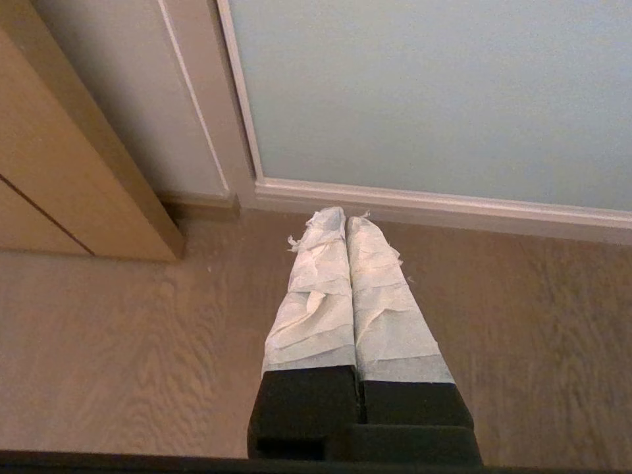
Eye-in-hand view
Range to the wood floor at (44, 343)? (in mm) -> 716 millimeters
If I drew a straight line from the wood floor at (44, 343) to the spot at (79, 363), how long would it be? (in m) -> 0.079 meters
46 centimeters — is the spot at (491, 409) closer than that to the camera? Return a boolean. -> false
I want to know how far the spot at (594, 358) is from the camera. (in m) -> 0.667 meters
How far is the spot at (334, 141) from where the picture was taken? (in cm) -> 65.9 centimeters
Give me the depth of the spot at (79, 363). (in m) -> 0.699 meters
